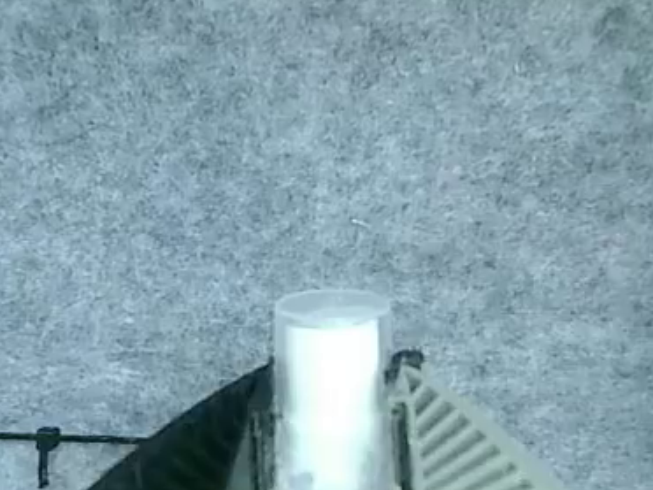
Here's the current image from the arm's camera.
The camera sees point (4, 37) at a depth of 6.3 inches.
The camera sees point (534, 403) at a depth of 6.9 inches.
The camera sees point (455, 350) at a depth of 6.8 inches.
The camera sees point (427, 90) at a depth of 6.3 inches.
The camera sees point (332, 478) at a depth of 4.9 inches.
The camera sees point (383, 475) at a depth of 5.0 inches.
